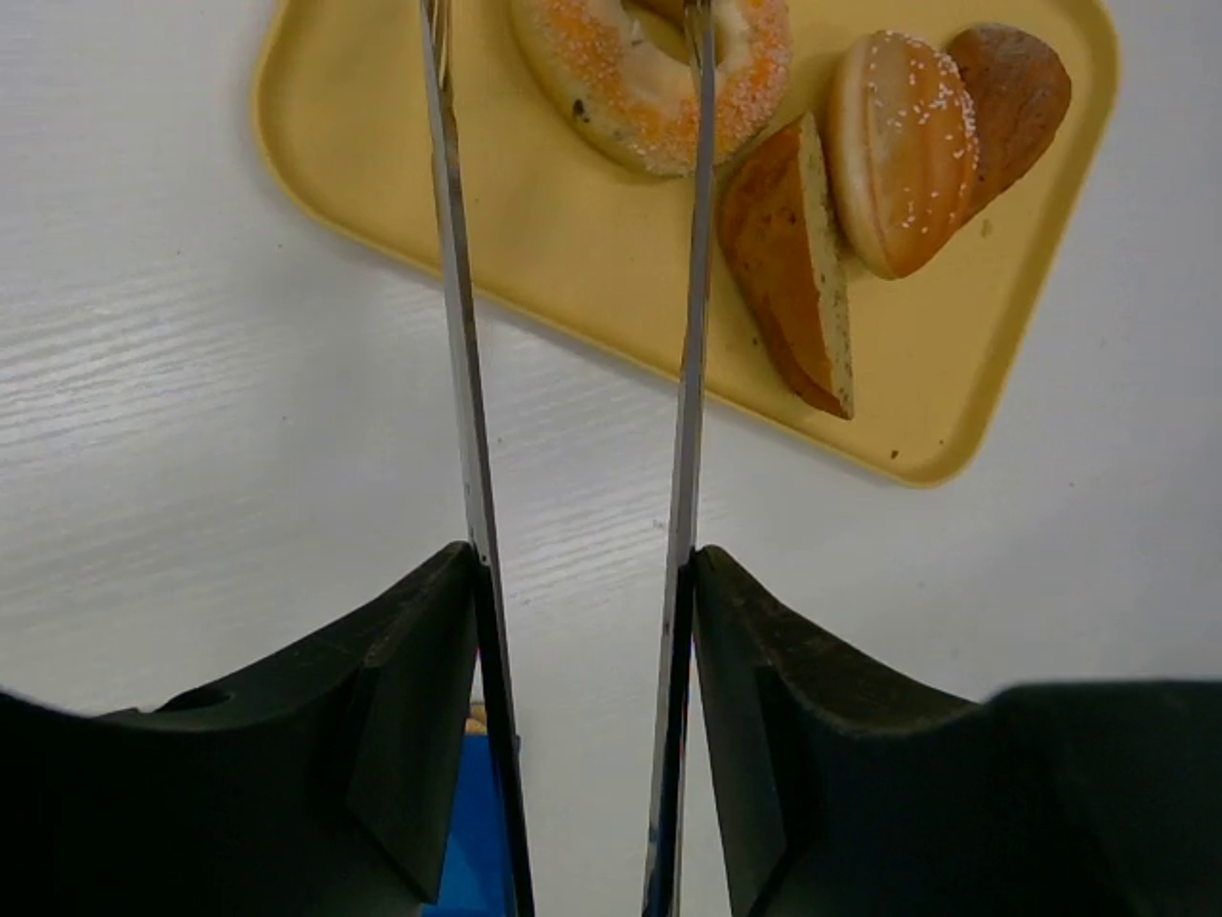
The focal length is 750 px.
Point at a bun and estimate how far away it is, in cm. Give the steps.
Pixel: (902, 125)
Endpoints: (831, 163), (977, 143)
Span in the image = √((977 − 831)² + (163 − 143)²) = 147 px
Real span ≈ 4.9 cm
Distance from the camera = focal length × real span ÷ span in the image = 750 × 4.9 ÷ 147 = 25.0 cm
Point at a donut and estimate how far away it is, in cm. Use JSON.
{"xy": [617, 86], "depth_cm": 22.2}
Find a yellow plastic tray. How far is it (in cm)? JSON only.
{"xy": [579, 239], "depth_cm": 25.6}
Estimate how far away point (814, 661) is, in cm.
8.5
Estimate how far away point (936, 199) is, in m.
0.25
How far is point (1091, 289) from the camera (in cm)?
35.3
